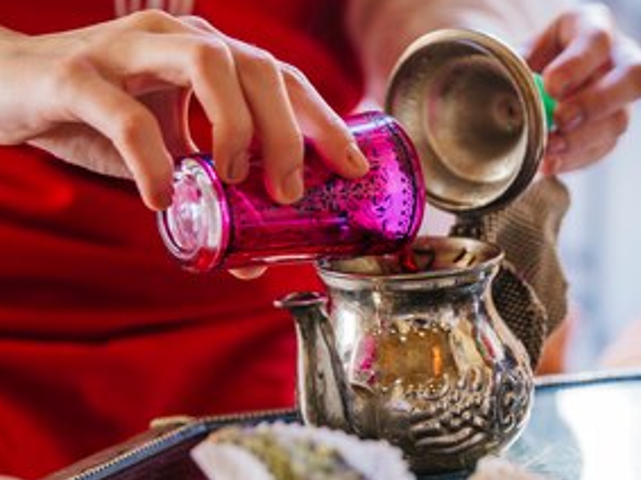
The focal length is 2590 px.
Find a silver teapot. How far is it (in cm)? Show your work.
Pixel: (436, 286)
Opposite edges: (408, 463), (481, 32)
Apparent span = sqrt((481 - 408)^2 + (463 - 32)^2) = 437 px
Actual span ≈ 15.5 cm
Depth = focal length * actual span / apparent span = 2590 * 15.5 / 437 = 91.9 cm
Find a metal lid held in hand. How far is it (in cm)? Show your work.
Pixel: (469, 116)
Opposite edges: (438, 32), (503, 202)
Apparent span = sqrt((503 - 438)^2 + (202 - 32)^2) = 182 px
Actual span ≈ 7.3 cm
Depth = focal length * actual span / apparent span = 2590 * 7.3 / 182 = 103.9 cm
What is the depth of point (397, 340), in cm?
91.3
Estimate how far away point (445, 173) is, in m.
1.037
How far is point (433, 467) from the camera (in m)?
0.919
